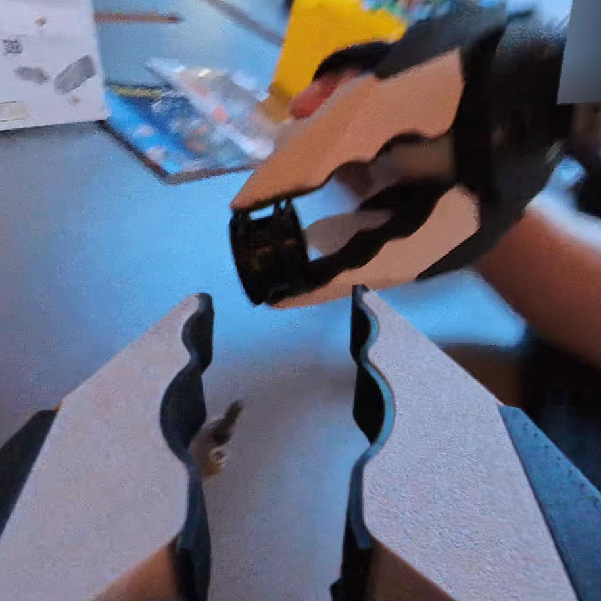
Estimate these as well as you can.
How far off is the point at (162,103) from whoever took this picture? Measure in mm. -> Approximately 470 mm
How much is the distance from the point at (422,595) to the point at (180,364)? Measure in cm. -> Approximately 6.0 cm
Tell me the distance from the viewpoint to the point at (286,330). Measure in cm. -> Approximately 31.2 cm
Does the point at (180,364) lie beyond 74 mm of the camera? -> Yes
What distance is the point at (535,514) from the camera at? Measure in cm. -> Approximately 7.3 cm
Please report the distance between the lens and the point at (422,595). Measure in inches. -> Approximately 2.5 in
